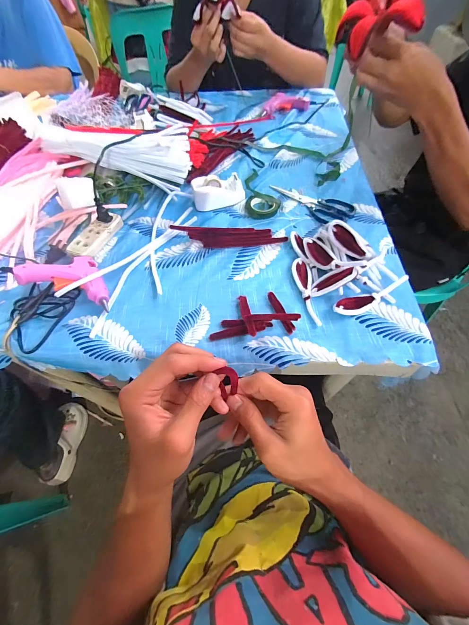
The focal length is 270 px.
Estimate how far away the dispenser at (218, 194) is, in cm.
52.9
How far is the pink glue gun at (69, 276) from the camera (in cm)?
40.5
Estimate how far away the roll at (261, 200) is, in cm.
54.1
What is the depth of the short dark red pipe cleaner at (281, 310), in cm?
38.7
